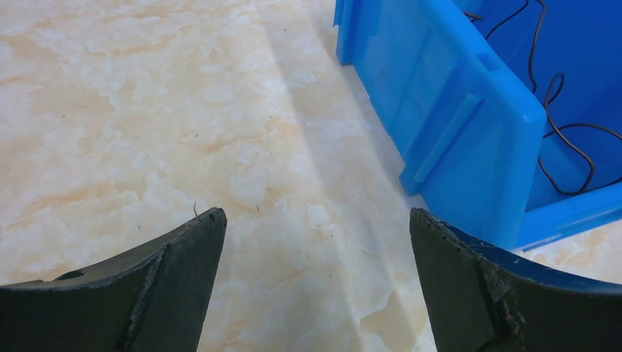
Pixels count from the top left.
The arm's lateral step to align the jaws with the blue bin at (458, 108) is 67 mm right.
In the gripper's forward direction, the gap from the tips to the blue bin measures 39 mm.
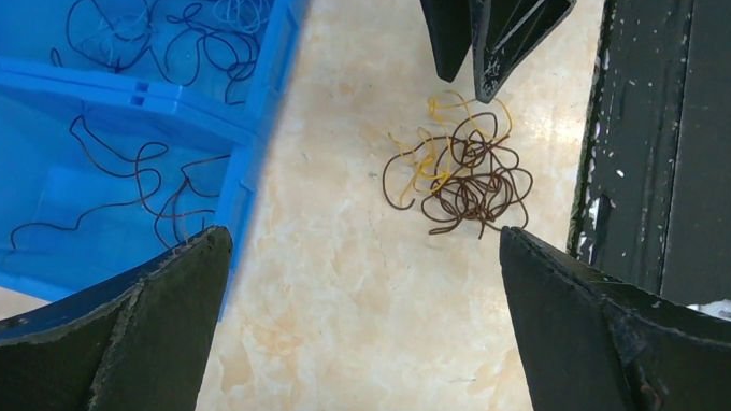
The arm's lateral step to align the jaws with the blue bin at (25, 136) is 307 mm left.
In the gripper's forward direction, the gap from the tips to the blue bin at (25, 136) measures 218 mm.
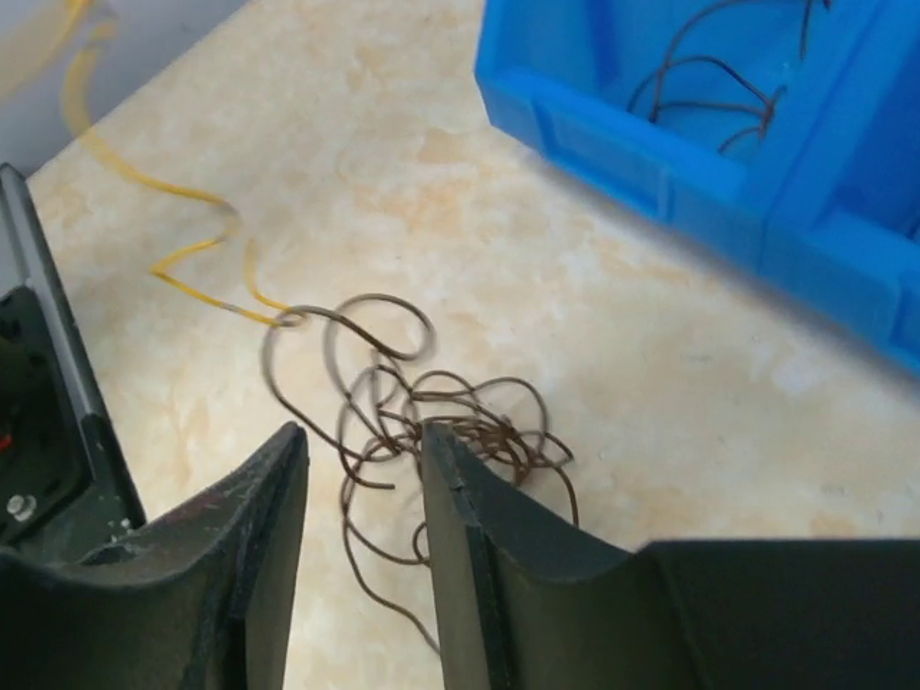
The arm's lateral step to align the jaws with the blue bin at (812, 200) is 131 mm right.
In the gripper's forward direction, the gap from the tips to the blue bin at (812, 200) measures 70 mm.
